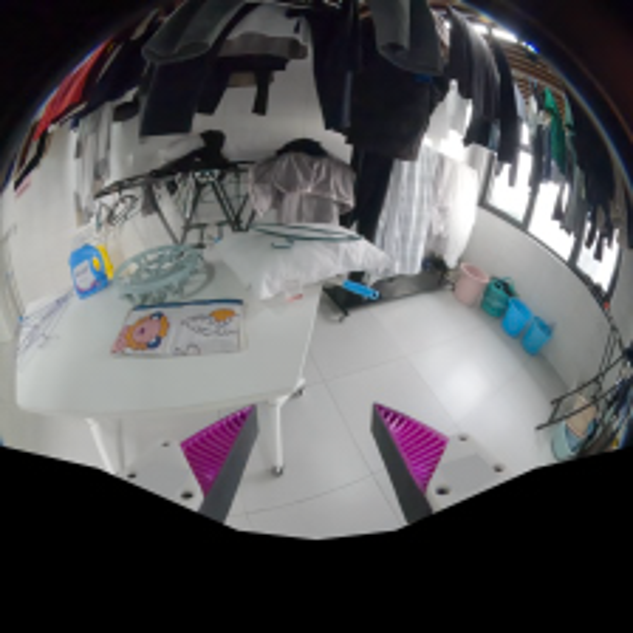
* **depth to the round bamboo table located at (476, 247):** Not in frame.
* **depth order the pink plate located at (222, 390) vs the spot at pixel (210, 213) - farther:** Not in frame.
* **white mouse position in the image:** White mouse not found.
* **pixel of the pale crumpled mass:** (284, 284)
